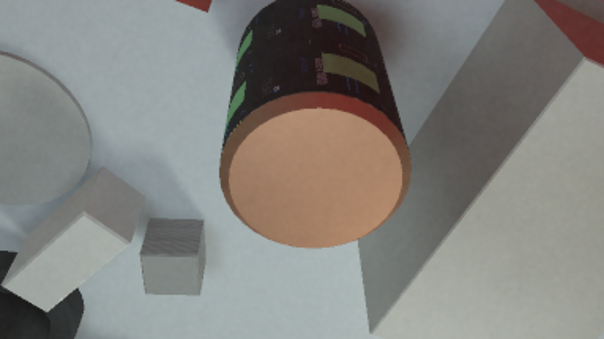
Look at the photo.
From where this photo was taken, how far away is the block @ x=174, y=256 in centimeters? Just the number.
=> 36.2
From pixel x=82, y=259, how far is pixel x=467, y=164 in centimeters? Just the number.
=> 21.4
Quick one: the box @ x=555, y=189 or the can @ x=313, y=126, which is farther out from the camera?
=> box
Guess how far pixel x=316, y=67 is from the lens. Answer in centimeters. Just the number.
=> 23.5
